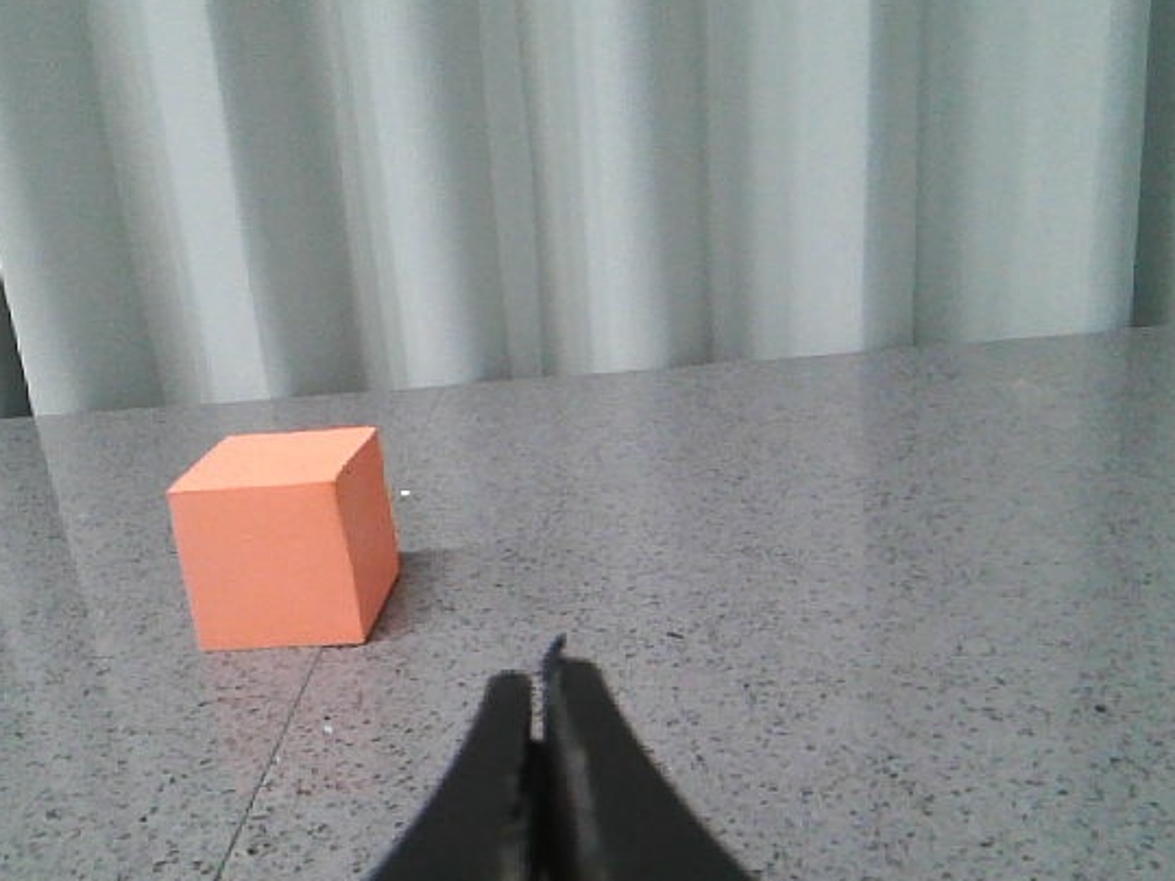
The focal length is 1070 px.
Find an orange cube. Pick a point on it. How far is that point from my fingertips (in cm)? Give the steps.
Where the fingertips would meet: at (552, 747), depth ≈ 11.7 cm
Orange cube: at (282, 515), depth ≈ 37.1 cm
Ahead = object depth - fingertip depth = 37.1 - 11.7 = 25.4 cm
Right of the fingertips ≈ -8.7 cm
Down from the fingertips ≈ -1.0 cm
Distance = √(ahead² + right² + down²) = √(25.4² + (-8.7)² + (-1.0)²) = 26.9 cm
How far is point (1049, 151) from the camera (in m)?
0.66
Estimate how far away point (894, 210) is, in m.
0.68
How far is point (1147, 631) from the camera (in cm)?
34.3
